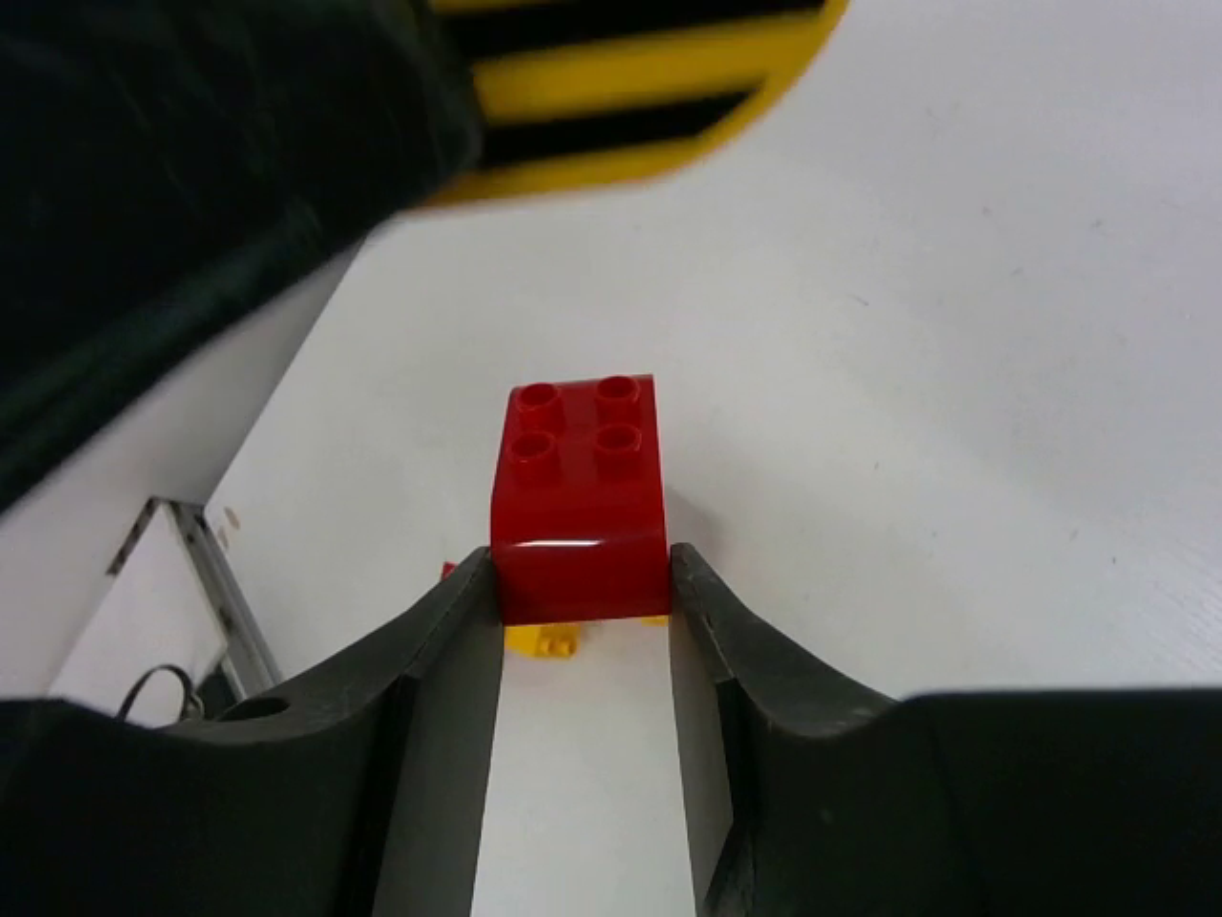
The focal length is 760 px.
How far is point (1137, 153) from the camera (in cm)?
30.1
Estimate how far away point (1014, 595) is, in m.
0.292
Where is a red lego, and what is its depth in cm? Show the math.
Position in the image: (579, 520)
Edges: (494, 507), (661, 494)
Size in pixels = √((661 − 494)² + (507 − 494)²) = 168 px
True size ≈ 3.0 cm
Depth = focal length × true size ÷ size in pixels = 760 × 3.0 ÷ 168 = 13.6 cm
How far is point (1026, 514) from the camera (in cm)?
29.6
